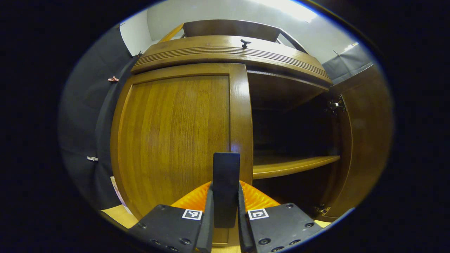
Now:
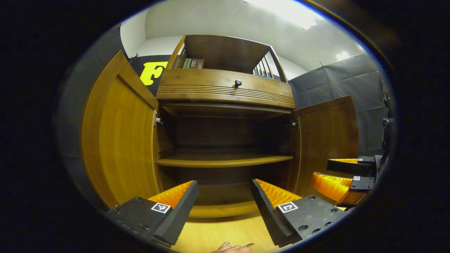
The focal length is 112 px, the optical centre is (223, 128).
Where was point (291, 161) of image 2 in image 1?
[336, 165]
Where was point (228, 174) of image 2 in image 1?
hidden
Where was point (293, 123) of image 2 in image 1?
[335, 104]
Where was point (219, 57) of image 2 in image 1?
hidden
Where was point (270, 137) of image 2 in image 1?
[300, 133]
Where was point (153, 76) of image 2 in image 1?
hidden
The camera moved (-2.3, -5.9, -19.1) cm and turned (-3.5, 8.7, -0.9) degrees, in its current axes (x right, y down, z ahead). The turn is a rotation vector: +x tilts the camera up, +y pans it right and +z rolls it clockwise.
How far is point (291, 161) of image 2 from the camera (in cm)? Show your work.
In image 1: (336, 165)
Lens distortion: too large to triangulate
Estimated depth: about 41.0 cm
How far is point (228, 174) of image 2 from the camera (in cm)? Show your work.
In image 1: hidden, so can't triangulate
Estimated depth: about 66.7 cm
